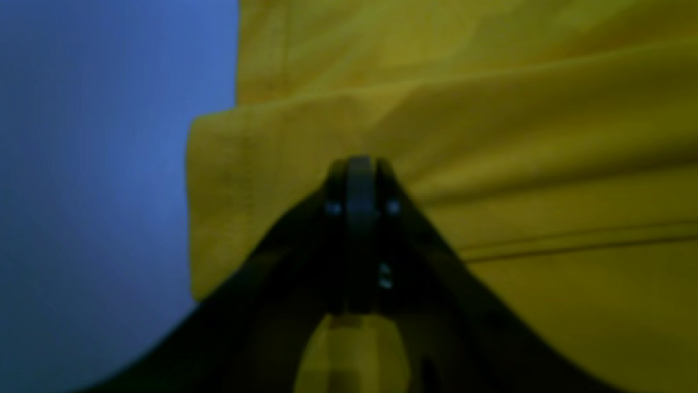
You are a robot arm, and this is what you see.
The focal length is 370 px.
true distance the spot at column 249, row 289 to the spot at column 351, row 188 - 4.0 centimeters
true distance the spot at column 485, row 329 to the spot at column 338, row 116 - 10.7 centimeters
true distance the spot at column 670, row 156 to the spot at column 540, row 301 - 7.3 centimeters
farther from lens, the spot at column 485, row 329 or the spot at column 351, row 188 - the spot at column 351, row 188
